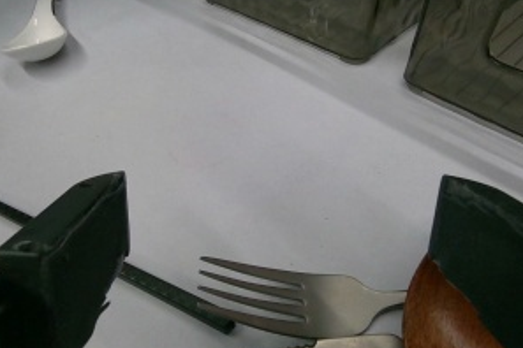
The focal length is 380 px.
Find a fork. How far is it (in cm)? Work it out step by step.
Position in the image: (333, 308)
Edge pixels: (295, 336), (304, 272)
Apparent size = √((304 - 295)² + (336 - 272)²) = 65 px
Real size ≈ 2.3 cm
Depth = focal length × real size / apparent size = 380 × 2.3 / 65 = 13.4 cm
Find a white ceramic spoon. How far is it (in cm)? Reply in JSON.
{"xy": [37, 43], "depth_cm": 24.9}
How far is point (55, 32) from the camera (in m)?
0.268
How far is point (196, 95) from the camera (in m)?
0.224
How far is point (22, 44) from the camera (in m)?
0.260
